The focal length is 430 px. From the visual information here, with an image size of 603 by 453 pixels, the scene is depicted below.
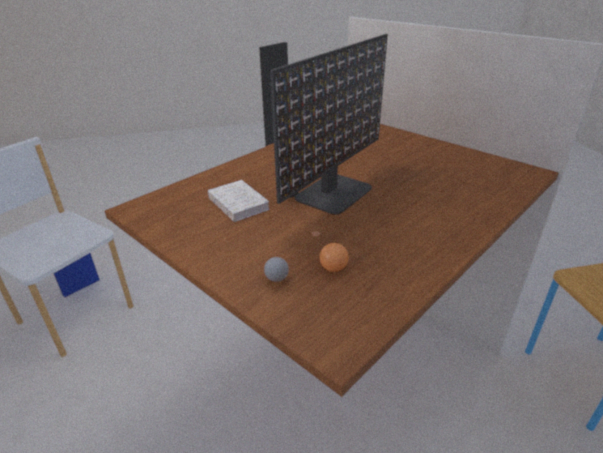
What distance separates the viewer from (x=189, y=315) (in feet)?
7.26

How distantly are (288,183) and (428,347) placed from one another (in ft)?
4.18

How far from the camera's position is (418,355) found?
1.98 meters

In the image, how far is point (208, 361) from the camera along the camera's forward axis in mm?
1969

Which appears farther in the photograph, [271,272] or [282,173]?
[282,173]

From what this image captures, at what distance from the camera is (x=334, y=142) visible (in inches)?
49.86

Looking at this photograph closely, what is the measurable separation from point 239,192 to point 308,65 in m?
0.45

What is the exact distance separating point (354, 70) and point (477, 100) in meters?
0.59

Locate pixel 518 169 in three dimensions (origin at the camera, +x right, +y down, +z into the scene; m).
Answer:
(0.748, -0.195, 1.500)

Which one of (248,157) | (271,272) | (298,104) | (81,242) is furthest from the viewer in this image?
(81,242)

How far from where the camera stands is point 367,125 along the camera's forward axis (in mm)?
1398

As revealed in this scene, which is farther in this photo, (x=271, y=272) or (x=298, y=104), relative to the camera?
(x=298, y=104)

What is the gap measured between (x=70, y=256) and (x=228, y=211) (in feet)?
3.38

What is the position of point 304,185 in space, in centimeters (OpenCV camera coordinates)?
(0.9, -11.5, 120.9)

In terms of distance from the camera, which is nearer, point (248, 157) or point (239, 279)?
point (239, 279)

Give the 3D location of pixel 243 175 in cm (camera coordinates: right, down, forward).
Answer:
(-20.0, -17.5, 149.2)

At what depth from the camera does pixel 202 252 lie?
1.12 metres

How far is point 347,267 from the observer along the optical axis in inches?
41.62

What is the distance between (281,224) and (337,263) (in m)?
0.28

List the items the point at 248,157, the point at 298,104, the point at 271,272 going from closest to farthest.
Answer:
the point at 271,272 < the point at 298,104 < the point at 248,157

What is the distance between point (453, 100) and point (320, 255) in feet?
3.18

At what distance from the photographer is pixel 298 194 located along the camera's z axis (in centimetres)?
134.9

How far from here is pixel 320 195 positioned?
4.406 feet
